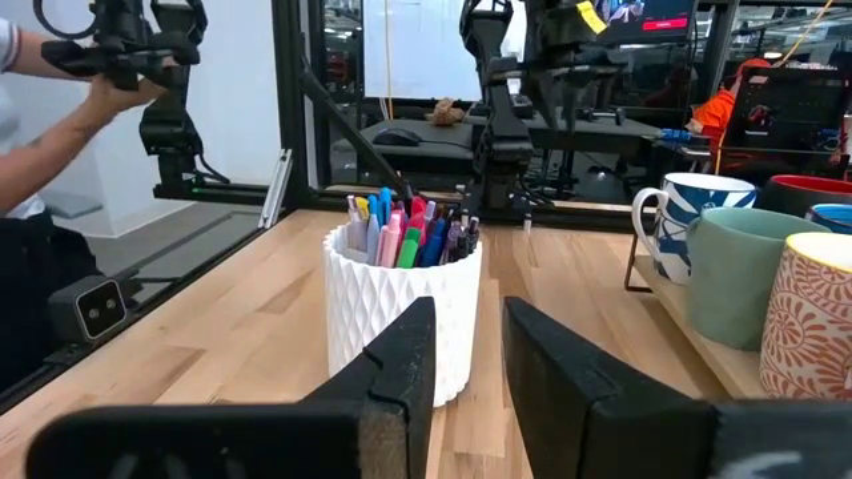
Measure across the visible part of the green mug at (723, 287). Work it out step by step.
Actual span ~ 12.6 cm
Opposite edges: (697, 332), (768, 212)
Span in the image = sqrt((768 - 697)**2 + (332 - 212)**2) = 139 px
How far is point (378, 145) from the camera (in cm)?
105.1
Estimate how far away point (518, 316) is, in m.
0.092
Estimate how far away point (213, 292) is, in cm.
48.8
